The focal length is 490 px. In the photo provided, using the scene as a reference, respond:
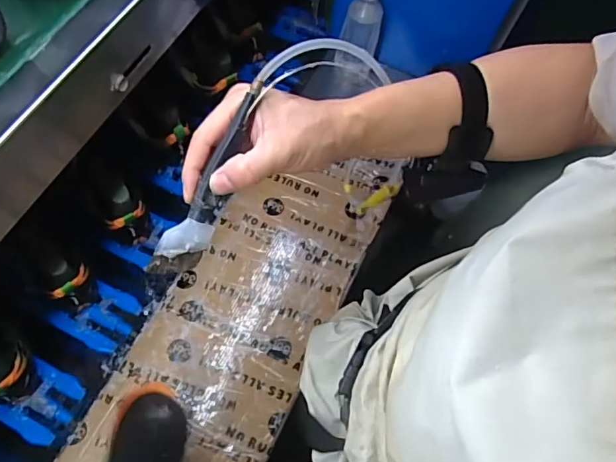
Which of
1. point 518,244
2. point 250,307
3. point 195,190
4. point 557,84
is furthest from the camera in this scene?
point 250,307

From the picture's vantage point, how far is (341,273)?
0.769 m

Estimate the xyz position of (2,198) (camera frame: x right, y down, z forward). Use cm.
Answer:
(-47.7, -5.0, 73.7)

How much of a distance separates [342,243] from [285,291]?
4.94 inches

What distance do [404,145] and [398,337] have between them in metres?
0.156

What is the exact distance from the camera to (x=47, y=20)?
1.435ft

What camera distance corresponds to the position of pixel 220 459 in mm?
631

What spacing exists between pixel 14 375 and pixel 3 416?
105mm

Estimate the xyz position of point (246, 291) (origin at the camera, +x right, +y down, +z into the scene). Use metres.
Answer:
(-0.095, 0.093, 0.745)

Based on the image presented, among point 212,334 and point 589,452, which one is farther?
point 212,334

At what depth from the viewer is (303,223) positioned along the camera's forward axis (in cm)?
81.2

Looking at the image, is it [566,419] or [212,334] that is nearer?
[566,419]

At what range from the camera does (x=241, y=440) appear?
0.645 metres

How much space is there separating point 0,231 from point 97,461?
14.43 inches

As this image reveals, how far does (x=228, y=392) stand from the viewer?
670 mm

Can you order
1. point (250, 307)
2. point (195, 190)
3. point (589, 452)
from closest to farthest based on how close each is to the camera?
1. point (589, 452)
2. point (195, 190)
3. point (250, 307)

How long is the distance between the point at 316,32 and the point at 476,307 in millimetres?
927

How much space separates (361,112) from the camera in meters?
0.381

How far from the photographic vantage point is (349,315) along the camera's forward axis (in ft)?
1.670

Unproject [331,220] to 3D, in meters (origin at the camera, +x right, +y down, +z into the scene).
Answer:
(0.037, -0.016, 0.823)

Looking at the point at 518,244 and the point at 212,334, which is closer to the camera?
the point at 518,244

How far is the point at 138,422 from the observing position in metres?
0.556

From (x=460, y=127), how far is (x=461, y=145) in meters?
0.018
